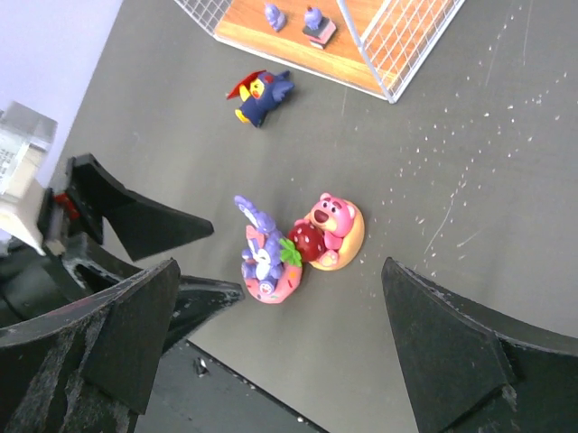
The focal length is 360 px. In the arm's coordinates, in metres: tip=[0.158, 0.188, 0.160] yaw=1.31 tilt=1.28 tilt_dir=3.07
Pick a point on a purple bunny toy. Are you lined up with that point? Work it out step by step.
Purple bunny toy: at (262, 265)
Spot straight below the gripper: (390, 304)
Gap right in the picture ~ -0.101 m
Gap up in the picture ~ 0.037 m
Picture right, in the arm's axes = (cos(yaw), sin(yaw)) = (cos(1.31), sin(1.31)) = (0.258, 0.966)
Picture up, in the arm's axes = (-sin(yaw), cos(yaw)) = (-0.966, 0.258)
Move = gap right * picture right + gap up * picture up = -0.101 * (0.258, 0.966) + 0.037 * (-0.966, 0.258) = (-0.062, -0.088) m
New position = tip + move = (0.158, 0.188) + (-0.062, -0.088) = (0.096, 0.100) m
Distance to move = sqrt((-0.062)**2 + (-0.088)**2) = 0.108 m
Lined up (within 0.02 m)? 0.108 >= 0.02, so no
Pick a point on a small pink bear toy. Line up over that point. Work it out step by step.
Small pink bear toy: at (331, 214)
Spot straight below the gripper: (390, 304)
Gap right in the picture ~ -0.028 m
Gap up in the picture ~ 0.068 m
Picture right, in the arm's axes = (cos(yaw), sin(yaw)) = (cos(1.31), sin(1.31)) = (0.258, 0.966)
Picture up, in the arm's axes = (-sin(yaw), cos(yaw)) = (-0.966, 0.258)
Move = gap right * picture right + gap up * picture up = -0.028 * (0.258, 0.966) + 0.068 * (-0.966, 0.258) = (-0.073, -0.010) m
New position = tip + move = (0.158, 0.188) + (-0.073, -0.010) = (0.085, 0.178) m
Distance to move = sqrt((-0.073)**2 + (-0.010)**2) = 0.074 m
Lined up before moving (within 0.02 m)? 0.074 >= 0.02, so no
